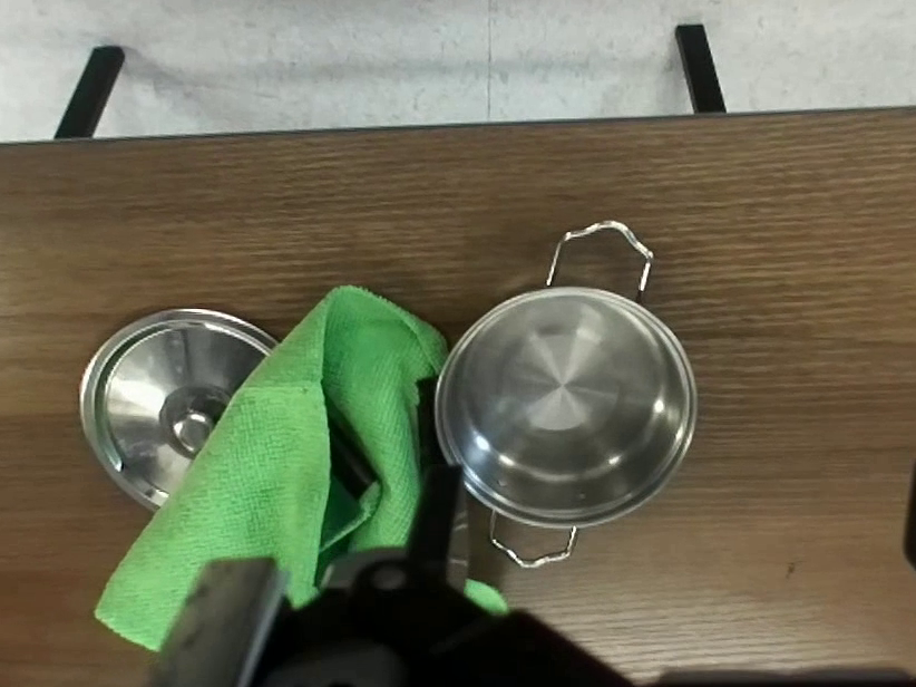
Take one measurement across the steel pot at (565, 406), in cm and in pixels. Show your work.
Real span ~ 9.7 cm
Edges: (506, 301), (644, 502)
Span in pixels = sqrt((644 - 506)**2 + (502 - 301)**2) = 244 px
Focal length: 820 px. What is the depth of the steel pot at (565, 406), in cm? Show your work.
Distance = focal length * real span / span in pixels = 820 * 9.7 / 244 = 32.6 cm
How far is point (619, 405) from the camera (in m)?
0.328
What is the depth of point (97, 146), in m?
0.298
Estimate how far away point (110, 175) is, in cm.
30.2
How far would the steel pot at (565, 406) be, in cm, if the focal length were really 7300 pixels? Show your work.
Distance = focal length * real span / span in pixels = 7300 * 9.7 / 244 = 290.2 cm
